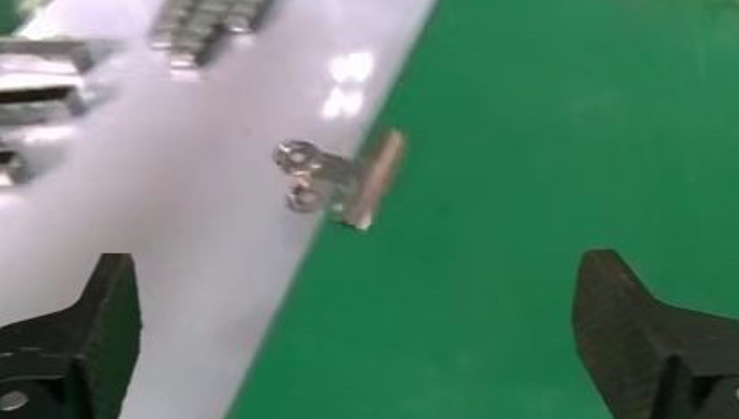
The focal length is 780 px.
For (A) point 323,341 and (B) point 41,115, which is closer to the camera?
(A) point 323,341

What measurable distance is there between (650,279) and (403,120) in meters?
0.15

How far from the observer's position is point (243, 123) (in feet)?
1.88

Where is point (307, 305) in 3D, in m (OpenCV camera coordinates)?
(-0.028, 0.043, 0.342)

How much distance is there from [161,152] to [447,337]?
1.013ft

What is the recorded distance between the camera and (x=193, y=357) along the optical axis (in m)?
0.43

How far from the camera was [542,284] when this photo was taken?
1.119ft

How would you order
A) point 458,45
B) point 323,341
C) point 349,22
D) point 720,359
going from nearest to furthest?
point 720,359
point 323,341
point 458,45
point 349,22

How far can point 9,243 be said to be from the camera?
1.659ft

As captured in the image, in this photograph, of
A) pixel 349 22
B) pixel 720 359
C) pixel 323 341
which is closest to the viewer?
pixel 720 359

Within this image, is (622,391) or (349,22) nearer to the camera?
(622,391)

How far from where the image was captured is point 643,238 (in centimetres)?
35.5

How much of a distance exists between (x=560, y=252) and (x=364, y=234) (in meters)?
0.09

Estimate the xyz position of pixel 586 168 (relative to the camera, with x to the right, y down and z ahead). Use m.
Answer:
(0.105, -0.020, 0.389)

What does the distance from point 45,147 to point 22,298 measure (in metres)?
0.14

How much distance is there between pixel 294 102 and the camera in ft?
1.94

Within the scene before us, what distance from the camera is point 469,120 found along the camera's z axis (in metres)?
0.42

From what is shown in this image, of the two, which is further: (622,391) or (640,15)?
(640,15)

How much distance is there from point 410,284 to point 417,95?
0.14m

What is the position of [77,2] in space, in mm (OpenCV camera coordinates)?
(-274, -194, 710)

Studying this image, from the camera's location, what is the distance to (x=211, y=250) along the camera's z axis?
19.21 inches

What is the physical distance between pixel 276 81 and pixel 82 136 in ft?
0.51

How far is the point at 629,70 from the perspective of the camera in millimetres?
439
